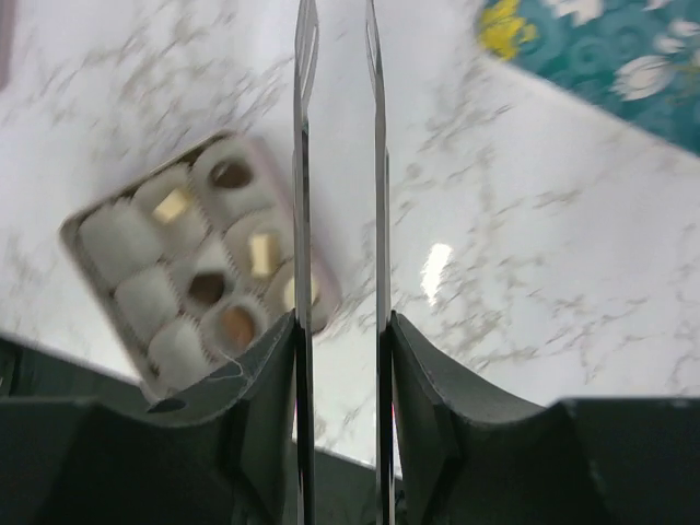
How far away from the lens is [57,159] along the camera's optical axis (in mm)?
402

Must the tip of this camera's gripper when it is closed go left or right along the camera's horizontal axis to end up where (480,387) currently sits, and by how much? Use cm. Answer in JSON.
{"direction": "right", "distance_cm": 2.8}

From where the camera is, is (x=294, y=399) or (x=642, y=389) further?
(x=642, y=389)

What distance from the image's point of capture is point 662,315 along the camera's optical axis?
36.6 centimetres

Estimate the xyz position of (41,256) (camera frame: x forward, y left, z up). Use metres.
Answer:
(0.420, 0.305, 0.007)

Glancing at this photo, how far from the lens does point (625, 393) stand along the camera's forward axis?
38.0 centimetres

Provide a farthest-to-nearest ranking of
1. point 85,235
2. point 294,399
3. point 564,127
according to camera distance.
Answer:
point 85,235, point 564,127, point 294,399

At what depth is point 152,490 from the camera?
0.04 meters

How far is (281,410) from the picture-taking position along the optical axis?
0.344 ft

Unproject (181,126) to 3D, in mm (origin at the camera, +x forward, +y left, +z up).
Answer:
(385, 151, 124)

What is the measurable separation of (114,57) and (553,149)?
0.39 m

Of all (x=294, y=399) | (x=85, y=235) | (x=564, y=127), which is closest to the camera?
(x=294, y=399)

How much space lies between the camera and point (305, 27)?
0.36 m

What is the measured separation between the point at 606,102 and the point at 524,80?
67mm

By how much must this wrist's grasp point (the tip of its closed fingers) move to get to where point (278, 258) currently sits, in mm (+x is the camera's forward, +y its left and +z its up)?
(225, 59, 25)

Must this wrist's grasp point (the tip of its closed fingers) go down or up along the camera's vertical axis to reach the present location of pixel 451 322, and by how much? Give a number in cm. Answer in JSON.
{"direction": "down", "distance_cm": 3.2}

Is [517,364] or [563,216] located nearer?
[563,216]

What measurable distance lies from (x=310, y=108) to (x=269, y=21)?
81mm

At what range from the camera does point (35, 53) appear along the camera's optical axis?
38.9cm

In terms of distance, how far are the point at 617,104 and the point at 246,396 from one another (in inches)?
15.12

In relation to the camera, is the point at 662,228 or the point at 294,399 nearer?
the point at 294,399

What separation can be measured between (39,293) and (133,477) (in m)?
0.48

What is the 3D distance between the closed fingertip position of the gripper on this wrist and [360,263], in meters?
0.24

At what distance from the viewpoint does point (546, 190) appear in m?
0.36

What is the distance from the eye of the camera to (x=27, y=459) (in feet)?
0.10

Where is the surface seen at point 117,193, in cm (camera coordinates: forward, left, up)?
(35.9, 19.5, 5.9)
